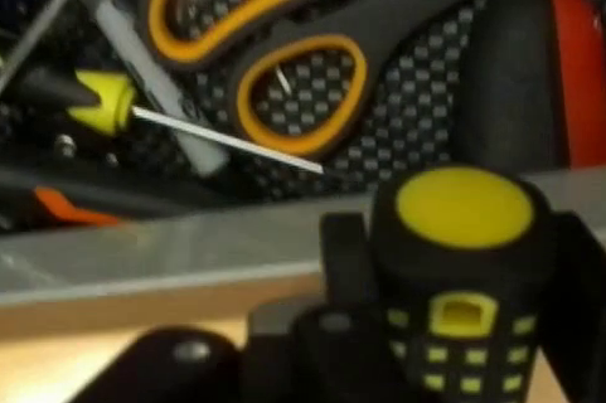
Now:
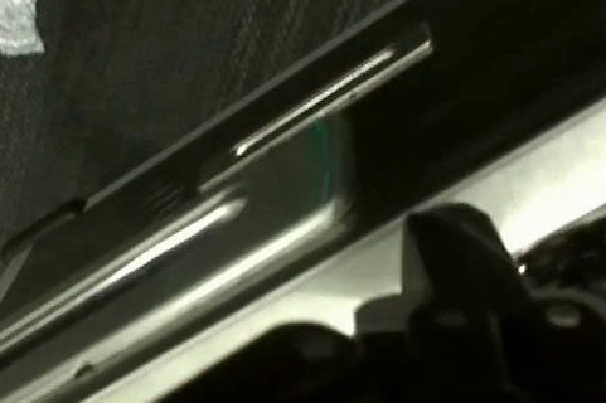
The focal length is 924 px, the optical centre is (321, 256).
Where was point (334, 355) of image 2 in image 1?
on the gripper
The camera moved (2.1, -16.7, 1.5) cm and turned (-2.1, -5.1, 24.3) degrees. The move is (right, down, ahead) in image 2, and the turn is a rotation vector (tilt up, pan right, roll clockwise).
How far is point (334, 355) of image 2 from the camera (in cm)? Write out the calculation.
In image 1: it moves with the camera, so can't triangulate
Depth by eye ≈ 11.7 cm
